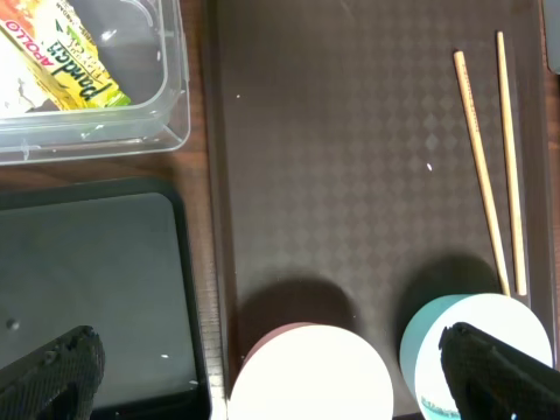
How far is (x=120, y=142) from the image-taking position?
0.918ft

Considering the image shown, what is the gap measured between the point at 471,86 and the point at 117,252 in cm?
33.4

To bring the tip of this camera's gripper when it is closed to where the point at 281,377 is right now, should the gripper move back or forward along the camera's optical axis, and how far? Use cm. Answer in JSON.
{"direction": "forward", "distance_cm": 17.2}

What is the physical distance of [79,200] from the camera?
0.276m

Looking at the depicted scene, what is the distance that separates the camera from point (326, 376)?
27.4 centimetres

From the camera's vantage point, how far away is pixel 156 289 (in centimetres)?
28.7

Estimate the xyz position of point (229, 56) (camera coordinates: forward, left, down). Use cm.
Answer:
(30.0, 4.0, -12.2)

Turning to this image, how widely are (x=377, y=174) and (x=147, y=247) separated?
0.197m

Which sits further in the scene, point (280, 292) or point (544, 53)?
point (544, 53)

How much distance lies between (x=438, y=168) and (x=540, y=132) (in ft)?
0.363

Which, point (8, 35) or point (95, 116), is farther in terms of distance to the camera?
point (8, 35)

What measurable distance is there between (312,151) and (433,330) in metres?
0.168

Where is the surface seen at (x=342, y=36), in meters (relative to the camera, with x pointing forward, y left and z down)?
(0.321, -0.052, -0.146)

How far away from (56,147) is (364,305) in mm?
271

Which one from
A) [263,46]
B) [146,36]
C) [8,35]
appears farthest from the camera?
[263,46]

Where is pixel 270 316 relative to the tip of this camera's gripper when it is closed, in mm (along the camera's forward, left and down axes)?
(210, 4, 52)

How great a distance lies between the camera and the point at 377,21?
1.073 feet

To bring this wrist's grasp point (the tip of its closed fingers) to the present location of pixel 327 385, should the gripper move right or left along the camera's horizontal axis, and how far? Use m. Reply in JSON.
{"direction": "right", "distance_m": 0.038}

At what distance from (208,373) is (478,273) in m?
0.250

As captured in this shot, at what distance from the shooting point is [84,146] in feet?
0.902

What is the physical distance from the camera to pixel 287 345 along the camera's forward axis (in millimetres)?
266

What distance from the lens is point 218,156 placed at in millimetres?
298

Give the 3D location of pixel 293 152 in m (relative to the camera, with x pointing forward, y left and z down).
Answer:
(0.311, -0.011, -0.047)

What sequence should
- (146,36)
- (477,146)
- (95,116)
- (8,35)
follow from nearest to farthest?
(95,116) → (8,35) → (146,36) → (477,146)

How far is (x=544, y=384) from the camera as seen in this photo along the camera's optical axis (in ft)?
0.213

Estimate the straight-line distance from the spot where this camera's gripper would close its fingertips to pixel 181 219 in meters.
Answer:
0.211
